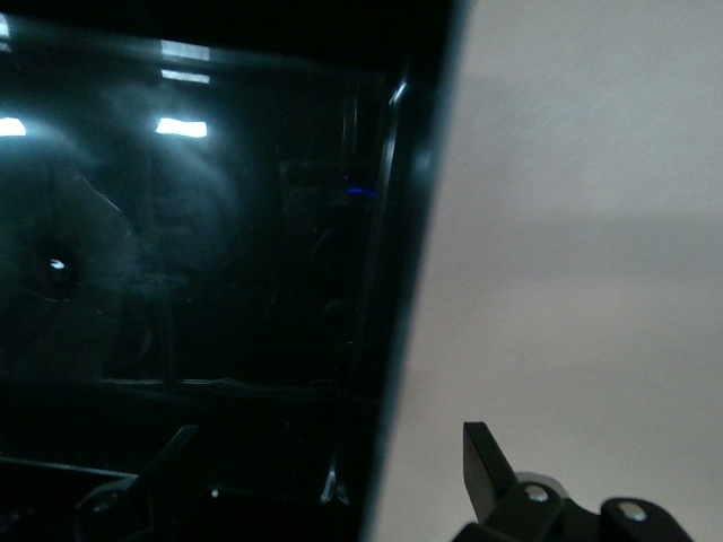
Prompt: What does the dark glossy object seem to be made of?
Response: Shiny black plastic, it seems.

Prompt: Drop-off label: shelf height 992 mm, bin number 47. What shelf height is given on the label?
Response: 992 mm

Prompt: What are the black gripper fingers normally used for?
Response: They are normally used for grasping and holding objects.

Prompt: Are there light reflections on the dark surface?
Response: Yes, bright lights are reflected in the dark, shiny surface.

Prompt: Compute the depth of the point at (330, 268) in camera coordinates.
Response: 21 centimetres.

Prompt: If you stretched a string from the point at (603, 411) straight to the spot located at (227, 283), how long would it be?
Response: 20 centimetres.

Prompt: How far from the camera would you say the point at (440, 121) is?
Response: 20 centimetres.

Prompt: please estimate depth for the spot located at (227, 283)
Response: 21 centimetres.

